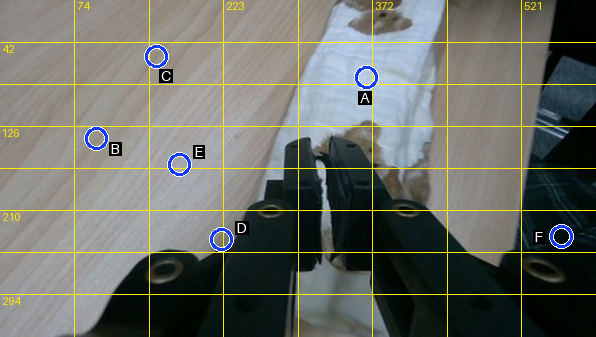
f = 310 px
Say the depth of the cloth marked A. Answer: 17.3 centimetres
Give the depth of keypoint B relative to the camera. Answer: 16.8 centimetres
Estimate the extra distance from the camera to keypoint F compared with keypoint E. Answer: 7.9 centimetres
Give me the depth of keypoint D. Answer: 14.6 centimetres
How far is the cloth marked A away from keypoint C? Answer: 13.6 centimetres
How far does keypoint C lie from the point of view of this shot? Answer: 19.9 centimetres
